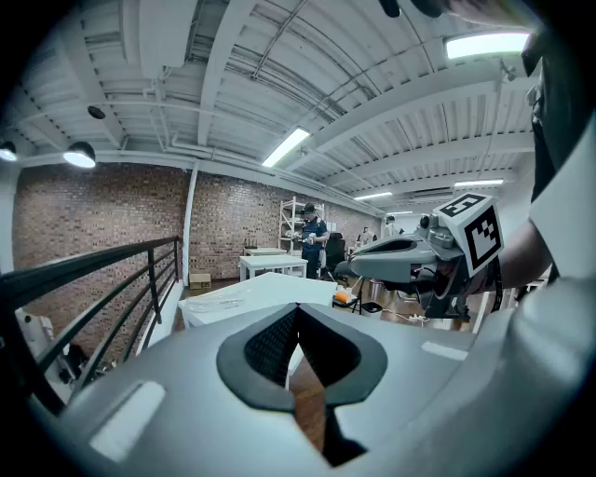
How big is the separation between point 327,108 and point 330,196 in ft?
10.445

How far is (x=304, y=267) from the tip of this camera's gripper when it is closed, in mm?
1845

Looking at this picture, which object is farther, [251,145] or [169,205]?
[251,145]

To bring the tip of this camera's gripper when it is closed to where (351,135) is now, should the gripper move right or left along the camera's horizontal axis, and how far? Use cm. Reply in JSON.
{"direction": "right", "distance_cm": 81.7}

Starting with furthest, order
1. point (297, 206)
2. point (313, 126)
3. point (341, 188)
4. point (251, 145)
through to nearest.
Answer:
point (341, 188) > point (297, 206) > point (251, 145) > point (313, 126)

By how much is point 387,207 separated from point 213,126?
19.888 feet

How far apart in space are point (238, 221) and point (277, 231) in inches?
39.19

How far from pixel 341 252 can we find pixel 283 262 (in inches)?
76.23

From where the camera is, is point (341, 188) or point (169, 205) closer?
point (169, 205)

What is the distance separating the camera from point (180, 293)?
6.164ft

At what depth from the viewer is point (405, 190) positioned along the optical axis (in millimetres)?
3607

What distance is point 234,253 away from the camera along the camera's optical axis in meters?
2.993

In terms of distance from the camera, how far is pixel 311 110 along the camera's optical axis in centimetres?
165.0

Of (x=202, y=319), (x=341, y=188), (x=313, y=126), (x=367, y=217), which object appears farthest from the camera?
(x=367, y=217)

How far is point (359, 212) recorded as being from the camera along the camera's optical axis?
567.3 cm

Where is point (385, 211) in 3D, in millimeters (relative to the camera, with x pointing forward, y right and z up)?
(5117, 3576, 1009)

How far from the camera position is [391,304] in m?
2.136

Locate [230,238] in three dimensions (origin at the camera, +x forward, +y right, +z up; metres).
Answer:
(2.946, -1.455, -0.067)

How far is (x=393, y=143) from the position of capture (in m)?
2.113

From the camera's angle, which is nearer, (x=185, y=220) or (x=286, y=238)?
(x=185, y=220)

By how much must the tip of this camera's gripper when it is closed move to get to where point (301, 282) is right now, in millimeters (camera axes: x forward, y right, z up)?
(899, 27, -292)

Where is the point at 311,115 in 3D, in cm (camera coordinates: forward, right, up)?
(179.5, 23.3, 186.4)

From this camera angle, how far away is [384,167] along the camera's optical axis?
2.672 meters

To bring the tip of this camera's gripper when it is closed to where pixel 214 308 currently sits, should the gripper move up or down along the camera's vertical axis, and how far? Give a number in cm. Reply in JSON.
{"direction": "down", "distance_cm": 25.6}

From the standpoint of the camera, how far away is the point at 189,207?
91.11 inches

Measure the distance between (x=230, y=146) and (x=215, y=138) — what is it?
391 millimetres

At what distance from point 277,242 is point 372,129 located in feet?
10.430
